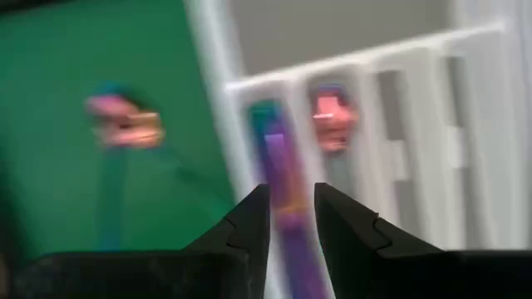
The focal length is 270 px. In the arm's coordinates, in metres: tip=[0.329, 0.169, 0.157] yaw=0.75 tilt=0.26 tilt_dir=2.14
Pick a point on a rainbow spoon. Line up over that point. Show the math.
Rainbow spoon: at (278, 159)
Spot straight below the gripper: (272, 158)
Offset right in the image: about 0.006 m
Offset up in the image: about -0.001 m
Image right, in the arm's axes = (cos(yaw), sin(yaw)) = (cos(0.75), sin(0.75)) = (0.732, 0.682)
Image up, in the arm's axes = (-sin(yaw), cos(yaw)) = (-0.682, 0.732)
Move = offset right * image right + offset up * image up = 0.006 * (0.732, 0.682) + (-0.001) * (-0.682, 0.732) = (0.005, 0.003) m
Goal = tip + move = (0.329, 0.169) + (0.005, 0.003) = (0.334, 0.172) m
Length of the move = sqrt(0.005^2 + 0.003^2) = 0.006 m
Lined up before the move (within 0.02 m)? 0.006 < 0.02, so yes
